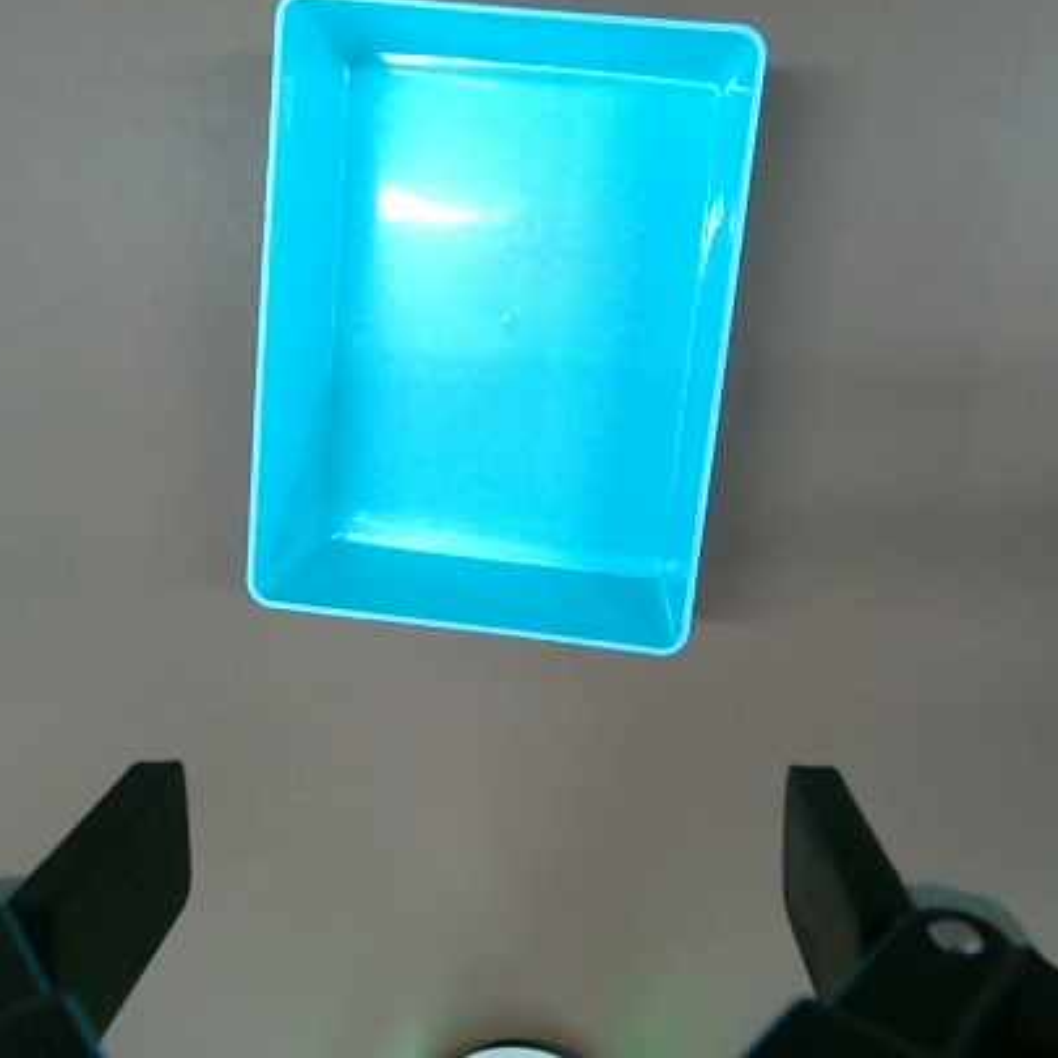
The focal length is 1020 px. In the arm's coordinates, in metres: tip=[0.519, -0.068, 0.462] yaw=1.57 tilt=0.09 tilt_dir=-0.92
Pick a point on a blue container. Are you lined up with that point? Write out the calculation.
Blue container: pixel (296, 330)
Going straight down, the gripper lands at: (585, 436)
Error right in the picture: about -0.158 m
Error up in the picture: about 0.069 m
Picture right, in the arm's axes = (cos(yaw), sin(yaw)) = (cos(1.57), sin(1.57)) = (0.001, 1.000)
Picture up, in the arm's axes = (-sin(yaw), cos(yaw)) = (-1.000, 0.001)
Move = error right * picture right + error up * picture up = -0.158 * (0.001, 1.000) + 0.069 * (-1.000, 0.001) = (-0.069, -0.158) m
New position = tip + move = (0.519, -0.068) + (-0.069, -0.158) = (0.450, -0.226) m
Distance to move = sqrt((-0.069)^2 + (-0.158)^2) = 0.172 m
Lined up (within 0.02 m)? 0.172 >= 0.02, so no
